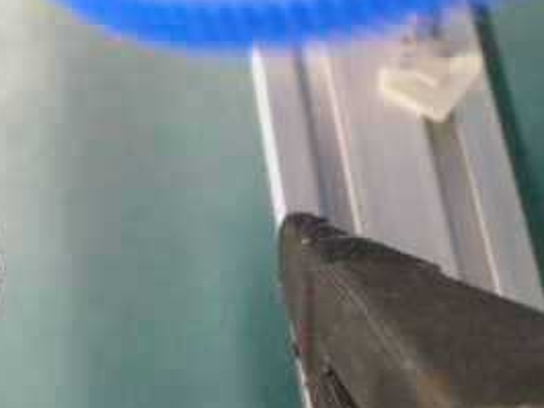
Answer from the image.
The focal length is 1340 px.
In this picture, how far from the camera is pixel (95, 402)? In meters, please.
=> about 0.336 m
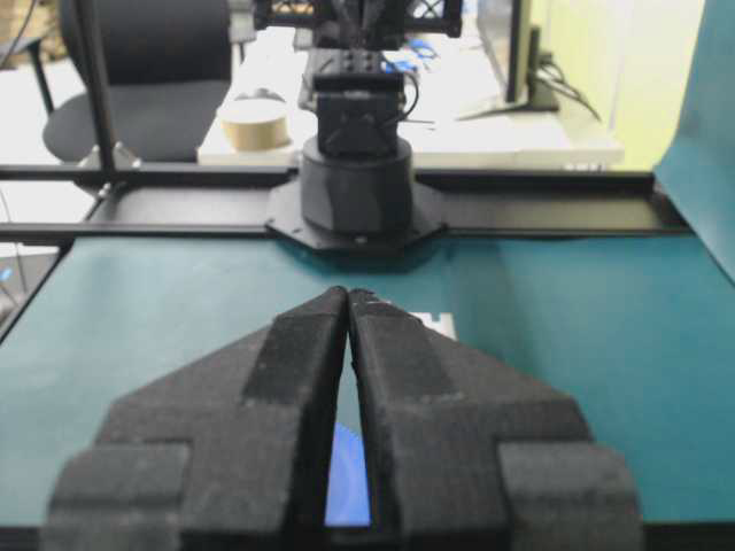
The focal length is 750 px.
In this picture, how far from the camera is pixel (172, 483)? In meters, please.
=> about 0.078 m
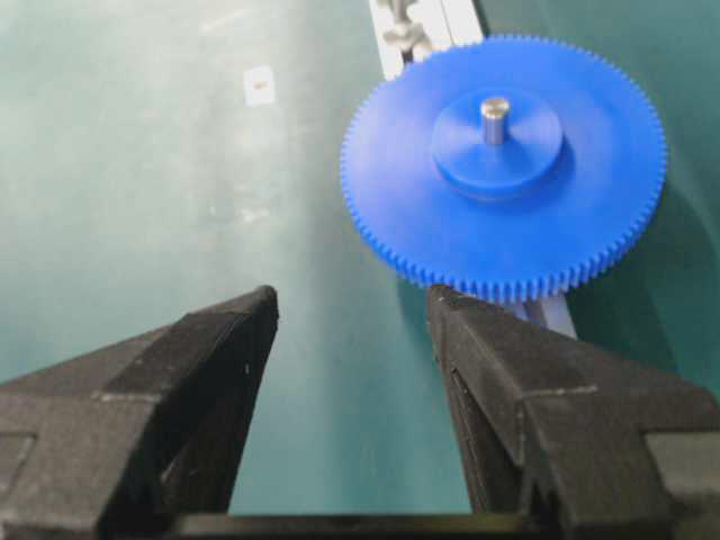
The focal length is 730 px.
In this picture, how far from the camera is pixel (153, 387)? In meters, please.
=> about 0.090 m
